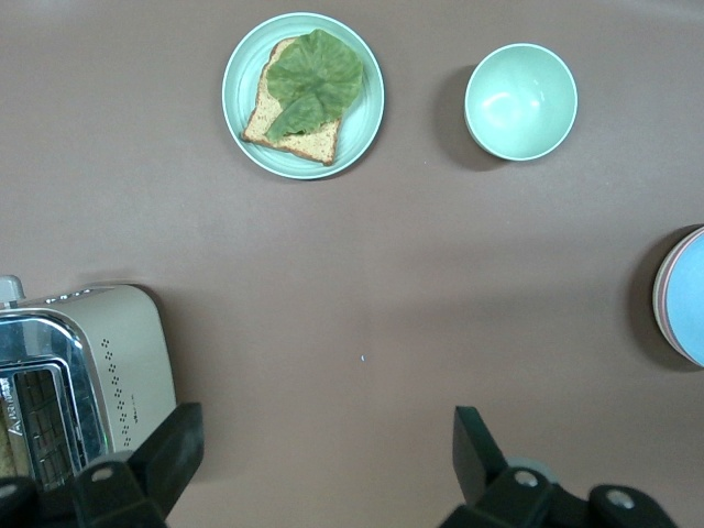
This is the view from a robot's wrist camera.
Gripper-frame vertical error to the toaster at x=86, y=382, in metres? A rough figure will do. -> down: 0.06
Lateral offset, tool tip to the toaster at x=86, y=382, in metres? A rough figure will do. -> left: 0.24
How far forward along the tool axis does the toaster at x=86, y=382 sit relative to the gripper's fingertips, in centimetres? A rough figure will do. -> 23
